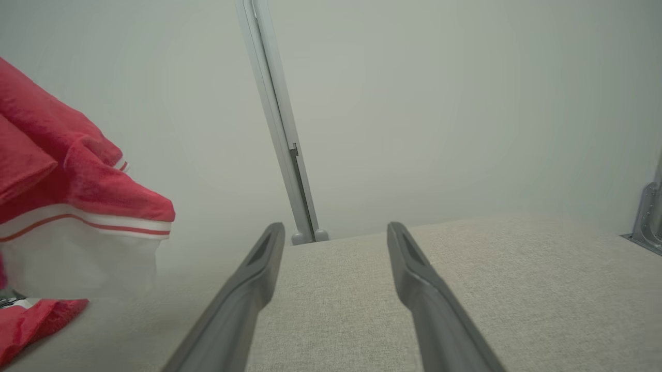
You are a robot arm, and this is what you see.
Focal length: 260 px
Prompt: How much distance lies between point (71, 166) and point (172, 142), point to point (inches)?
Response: Looks like 23 in.

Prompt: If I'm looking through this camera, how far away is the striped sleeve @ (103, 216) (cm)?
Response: Roughly 19 cm.

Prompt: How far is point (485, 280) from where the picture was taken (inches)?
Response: That's 11 in.

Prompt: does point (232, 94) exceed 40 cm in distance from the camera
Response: Yes.

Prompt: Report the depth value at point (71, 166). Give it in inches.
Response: That's 7 in.

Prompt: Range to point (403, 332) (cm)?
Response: I'd estimate 23 cm.

